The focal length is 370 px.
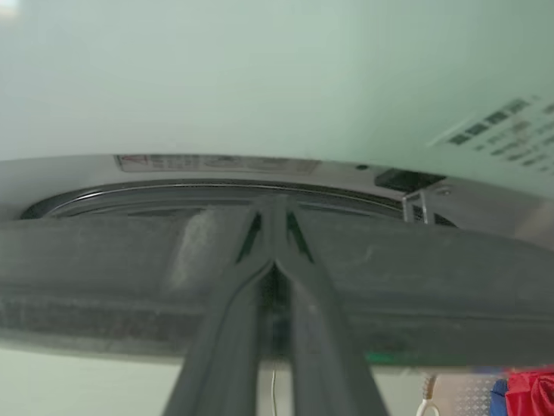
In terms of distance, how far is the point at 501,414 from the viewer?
524 mm

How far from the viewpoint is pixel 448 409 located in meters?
0.559

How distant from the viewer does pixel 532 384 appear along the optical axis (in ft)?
1.555

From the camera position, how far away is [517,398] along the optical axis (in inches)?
19.52
